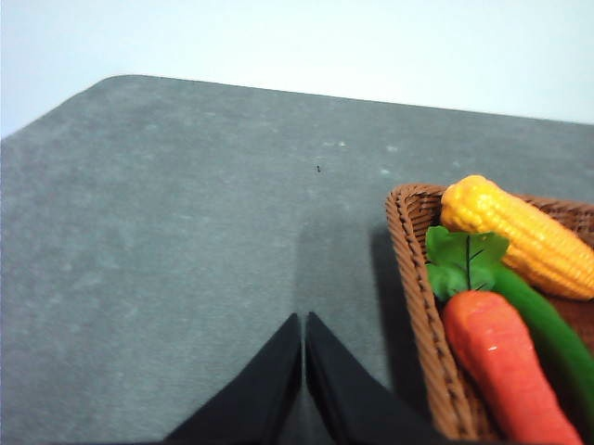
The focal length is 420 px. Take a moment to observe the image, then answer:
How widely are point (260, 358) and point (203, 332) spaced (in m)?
0.183

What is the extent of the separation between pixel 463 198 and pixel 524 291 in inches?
2.77

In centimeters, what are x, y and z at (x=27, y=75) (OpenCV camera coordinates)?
(-47.1, -24.6, 70.7)

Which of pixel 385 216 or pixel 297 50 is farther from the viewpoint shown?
pixel 297 50

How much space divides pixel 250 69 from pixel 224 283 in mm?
498

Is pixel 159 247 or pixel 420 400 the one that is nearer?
pixel 420 400

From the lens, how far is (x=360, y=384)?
0.279 feet

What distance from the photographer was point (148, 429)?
21.2cm

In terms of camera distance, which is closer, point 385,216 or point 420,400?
point 420,400

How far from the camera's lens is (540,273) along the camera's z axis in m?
0.291

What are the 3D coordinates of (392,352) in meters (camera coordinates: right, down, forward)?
(0.053, 0.083, 0.269)

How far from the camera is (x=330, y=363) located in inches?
3.68

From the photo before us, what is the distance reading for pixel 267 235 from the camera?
1.192 ft

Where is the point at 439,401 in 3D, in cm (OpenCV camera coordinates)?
(5.4, 7.4, 17.4)

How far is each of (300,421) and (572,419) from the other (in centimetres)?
14.1

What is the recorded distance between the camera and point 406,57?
2.265ft

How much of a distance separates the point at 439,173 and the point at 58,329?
1.364 ft

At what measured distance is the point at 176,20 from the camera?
66.6cm

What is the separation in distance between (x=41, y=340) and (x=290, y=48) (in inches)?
22.66

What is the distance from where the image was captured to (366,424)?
7.2cm

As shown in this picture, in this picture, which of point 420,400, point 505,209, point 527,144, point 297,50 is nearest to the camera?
point 420,400

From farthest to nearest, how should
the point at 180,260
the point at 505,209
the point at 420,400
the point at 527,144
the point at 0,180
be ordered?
the point at 527,144, the point at 0,180, the point at 180,260, the point at 505,209, the point at 420,400

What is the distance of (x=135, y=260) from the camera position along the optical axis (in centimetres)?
31.7
